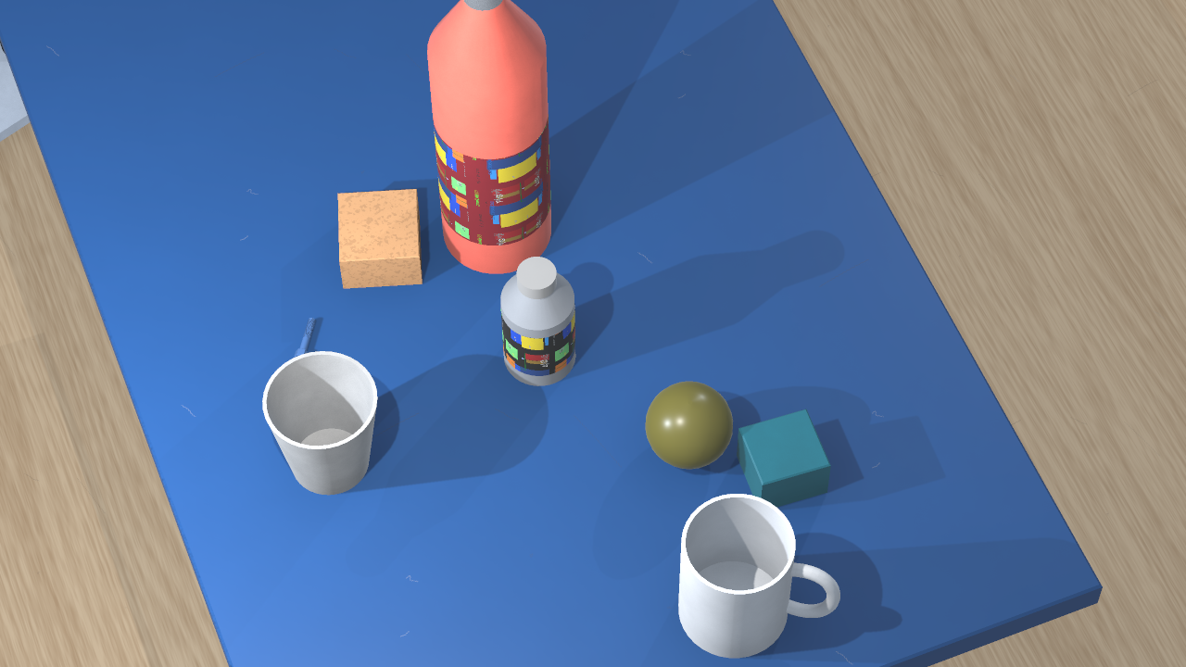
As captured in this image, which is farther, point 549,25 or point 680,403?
point 549,25

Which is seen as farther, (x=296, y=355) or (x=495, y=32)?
(x=296, y=355)

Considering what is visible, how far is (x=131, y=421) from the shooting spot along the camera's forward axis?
3.04 meters

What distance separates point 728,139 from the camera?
2308mm

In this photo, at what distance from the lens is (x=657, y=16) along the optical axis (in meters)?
2.38

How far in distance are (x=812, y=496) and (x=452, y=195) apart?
0.36m

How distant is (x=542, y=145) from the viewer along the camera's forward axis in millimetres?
2133

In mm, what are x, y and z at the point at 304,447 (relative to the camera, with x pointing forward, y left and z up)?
(2046, 211, -84)

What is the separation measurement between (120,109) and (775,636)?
72.2 centimetres

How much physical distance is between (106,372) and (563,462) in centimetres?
107.0

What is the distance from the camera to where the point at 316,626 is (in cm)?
206.8

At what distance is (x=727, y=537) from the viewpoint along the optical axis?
6.757 ft

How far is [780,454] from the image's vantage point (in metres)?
2.10

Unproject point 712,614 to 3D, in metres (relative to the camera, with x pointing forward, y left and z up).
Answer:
(2.003, -0.085, -0.202)

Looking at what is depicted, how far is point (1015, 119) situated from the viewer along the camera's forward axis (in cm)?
326.1

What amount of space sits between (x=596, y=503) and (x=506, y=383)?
0.13 m

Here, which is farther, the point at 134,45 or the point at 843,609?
the point at 134,45
